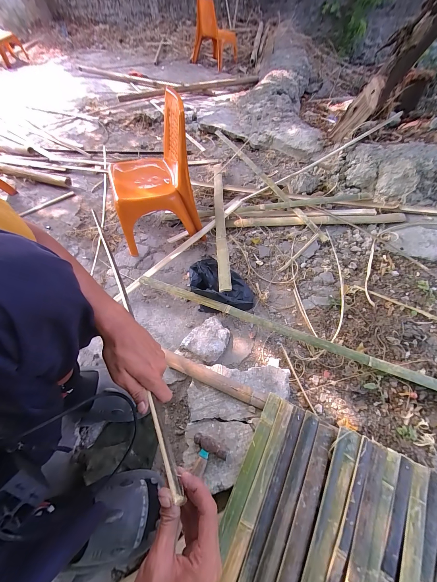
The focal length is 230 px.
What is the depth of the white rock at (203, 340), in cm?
65.9
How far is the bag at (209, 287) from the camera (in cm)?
74.2
